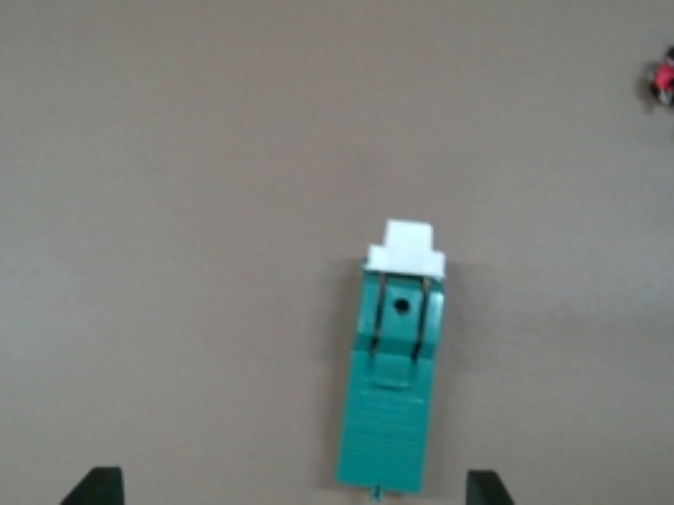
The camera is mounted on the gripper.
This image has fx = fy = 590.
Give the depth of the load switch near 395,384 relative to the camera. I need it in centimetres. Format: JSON {"answer_cm": 29.5}
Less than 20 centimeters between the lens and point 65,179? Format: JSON {"answer": false}
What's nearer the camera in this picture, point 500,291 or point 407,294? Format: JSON {"answer": "point 407,294"}
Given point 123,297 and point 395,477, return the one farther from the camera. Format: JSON {"answer": "point 123,297"}
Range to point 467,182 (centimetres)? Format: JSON {"answer_cm": 36.0}
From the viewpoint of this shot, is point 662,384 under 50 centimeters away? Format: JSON {"answer": true}
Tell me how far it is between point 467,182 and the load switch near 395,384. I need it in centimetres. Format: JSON {"answer_cm": 13.7}
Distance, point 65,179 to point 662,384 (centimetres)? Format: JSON {"answer_cm": 37.2}
